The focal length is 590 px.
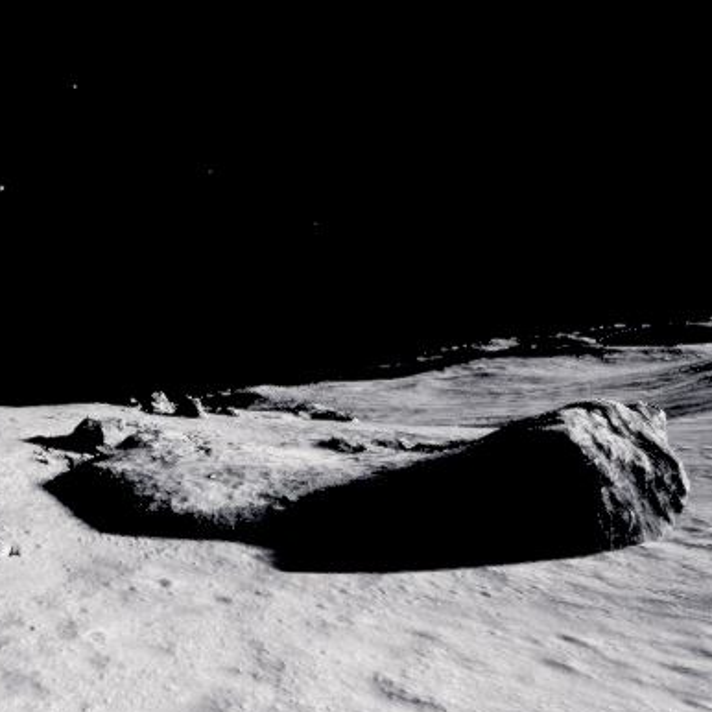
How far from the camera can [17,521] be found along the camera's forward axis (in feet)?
54.2

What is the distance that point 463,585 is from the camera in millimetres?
15532

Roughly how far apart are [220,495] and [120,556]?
5.31 m

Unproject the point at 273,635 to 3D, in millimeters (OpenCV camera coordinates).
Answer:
(-1495, 5070, 10010)

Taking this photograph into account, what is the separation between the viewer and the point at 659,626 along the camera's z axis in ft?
41.5

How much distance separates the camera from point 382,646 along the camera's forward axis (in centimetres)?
1007

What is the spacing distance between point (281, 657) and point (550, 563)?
12.5m

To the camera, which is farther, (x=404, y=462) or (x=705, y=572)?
(x=404, y=462)

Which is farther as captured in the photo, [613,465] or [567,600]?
[613,465]

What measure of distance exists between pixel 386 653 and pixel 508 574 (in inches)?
332

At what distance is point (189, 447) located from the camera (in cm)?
2690

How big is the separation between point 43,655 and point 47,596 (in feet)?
10.5

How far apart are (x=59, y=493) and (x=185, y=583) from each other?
11.5 m

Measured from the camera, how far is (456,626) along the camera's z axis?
38.5 ft

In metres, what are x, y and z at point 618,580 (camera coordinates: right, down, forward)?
(7.08, 6.34, 16.96)

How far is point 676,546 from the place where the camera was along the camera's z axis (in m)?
21.3

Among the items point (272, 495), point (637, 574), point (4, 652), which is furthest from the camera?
point (272, 495)

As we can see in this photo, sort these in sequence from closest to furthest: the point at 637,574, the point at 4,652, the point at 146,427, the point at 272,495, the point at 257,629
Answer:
the point at 4,652 → the point at 257,629 → the point at 637,574 → the point at 272,495 → the point at 146,427

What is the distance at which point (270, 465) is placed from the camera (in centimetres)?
2420

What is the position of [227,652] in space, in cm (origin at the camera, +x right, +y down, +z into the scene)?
(-210, 487, 895)

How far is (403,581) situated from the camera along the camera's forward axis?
15.4 metres

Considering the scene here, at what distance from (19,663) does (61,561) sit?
641 cm

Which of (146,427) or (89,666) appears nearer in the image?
(89,666)
